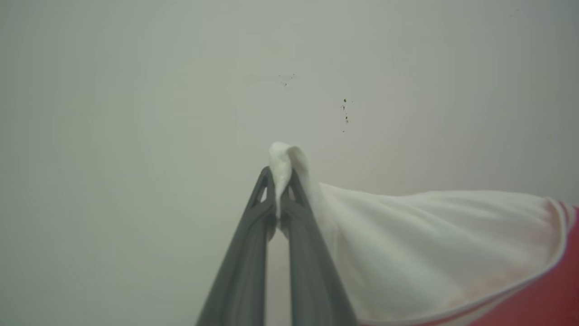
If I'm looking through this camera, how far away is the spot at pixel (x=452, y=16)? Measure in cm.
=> 45.3 centimetres
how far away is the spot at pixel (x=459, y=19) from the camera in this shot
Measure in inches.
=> 17.8 inches
